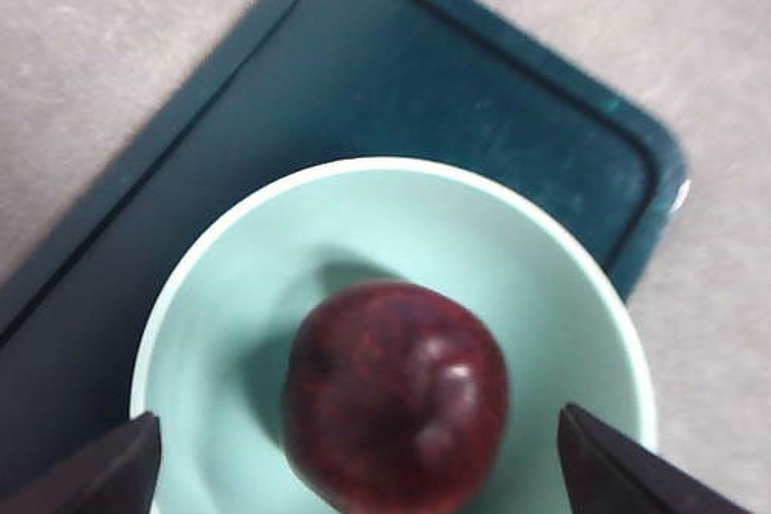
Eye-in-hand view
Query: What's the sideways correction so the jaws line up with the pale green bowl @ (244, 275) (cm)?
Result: About 3.4 cm to the left, I think.
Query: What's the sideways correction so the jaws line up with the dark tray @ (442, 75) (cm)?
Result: About 2.8 cm to the right, I think.
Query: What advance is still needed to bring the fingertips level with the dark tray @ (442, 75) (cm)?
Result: About 15.9 cm.
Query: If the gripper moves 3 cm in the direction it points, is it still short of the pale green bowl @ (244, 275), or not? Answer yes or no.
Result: yes
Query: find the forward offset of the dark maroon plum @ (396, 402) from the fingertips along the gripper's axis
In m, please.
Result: 0.036 m in the pointing direction.
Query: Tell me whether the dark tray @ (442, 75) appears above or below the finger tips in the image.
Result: In the image, the dark tray @ (442, 75) is above the finger tips.
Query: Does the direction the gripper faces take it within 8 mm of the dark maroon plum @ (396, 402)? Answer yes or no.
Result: no
